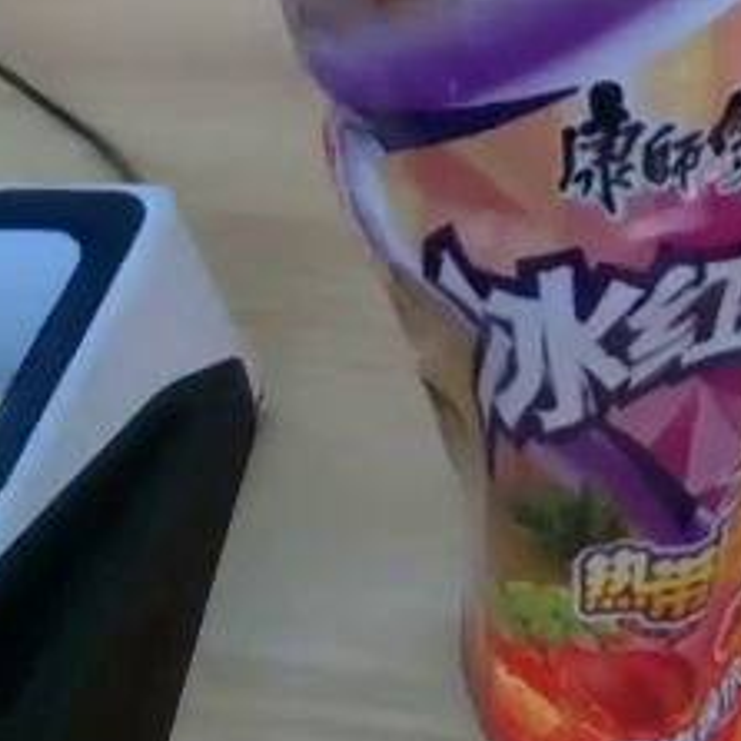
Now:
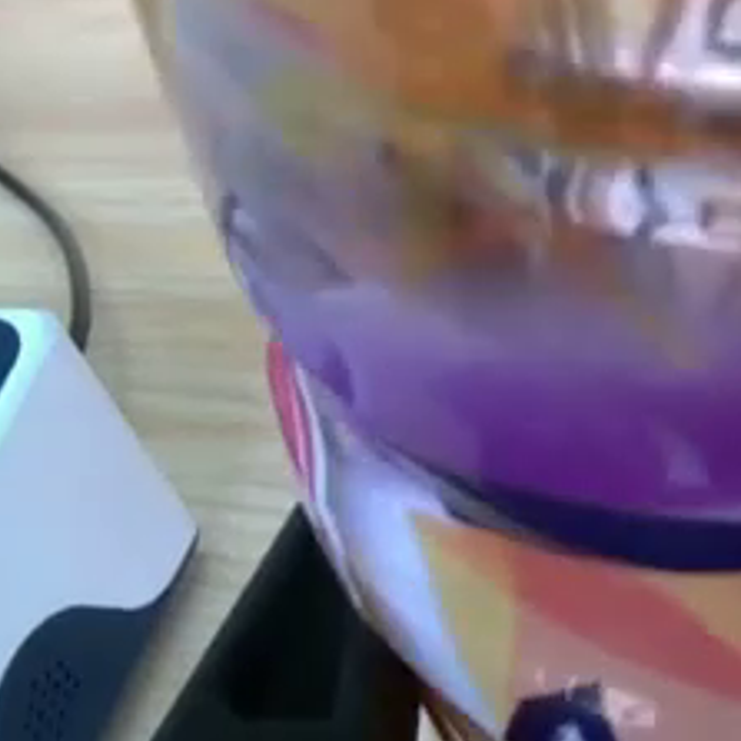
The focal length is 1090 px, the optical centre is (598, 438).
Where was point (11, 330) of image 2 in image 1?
[137, 199]
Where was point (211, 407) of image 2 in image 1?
[264, 303]
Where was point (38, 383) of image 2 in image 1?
[160, 241]
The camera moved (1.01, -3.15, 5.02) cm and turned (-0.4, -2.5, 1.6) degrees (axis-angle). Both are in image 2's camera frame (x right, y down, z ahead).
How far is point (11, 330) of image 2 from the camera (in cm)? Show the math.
Same point in image 1: (137, 199)
Lens distortion: small
Corrected for the turn = (137, 199) rotated by (0.4, 2.5, -1.6) degrees = (185, 207)
Shift in x = 185 - 11 = 174 px
Pixels from centre = 185 - 598 = -413 px
Depth = (focal length * move right - pixels from centre * move ahead) / shift = (1090 * 1.01 - (-413) * 5.02) / 174 = (1100.9 - (-2073.26)) / 174 = 3174.16 / 174 = 18.2 cm
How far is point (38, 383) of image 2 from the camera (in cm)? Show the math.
Same point in image 1: (160, 241)
Lens distortion: small
Corrected for the turn = (160, 241) rotated by (0.4, 2.5, -1.6) degrees = (209, 248)
Shift in x = 209 - 38 = 171 px
Pixels from centre = 209 - 598 = -389 px
Depth = (focal length * move right - pixels from centre * move ahead) / shift = (1090 * 1.01 - (-389) * 5.02) / 171 = (1100.9 - (-1952.78)) / 171 = 3053.68 / 171 = 17.9 cm
